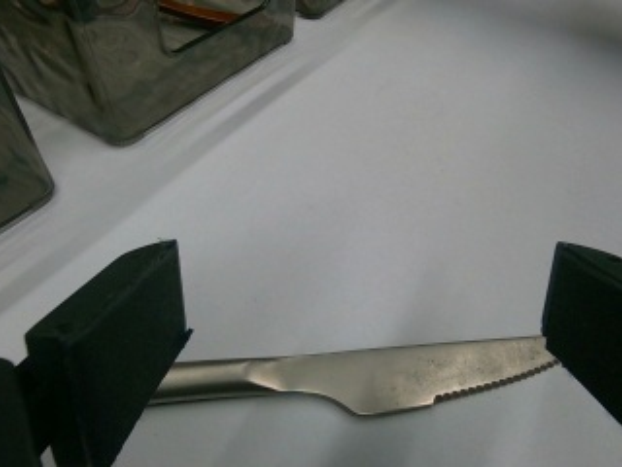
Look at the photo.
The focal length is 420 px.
What is the Euclidean distance between the point at column 18, row 45 and the knife located at column 362, row 374?

20.0 centimeters

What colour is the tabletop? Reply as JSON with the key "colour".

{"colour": "white"}

In this photo, does the point at column 383, row 403 lie less than 30 centimeters from the point the shot was taken from? True or false?

true

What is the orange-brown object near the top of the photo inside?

A see-through container

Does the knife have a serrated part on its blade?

Yes, near the tip

what is distance of the point at column 228, row 250 to the camera

Somewhere near 16.9 centimeters.

Which one is more in the foreground, the knife located at column 362, row 374 or the point at column 18, row 45?

Going with the knife located at column 362, row 374.

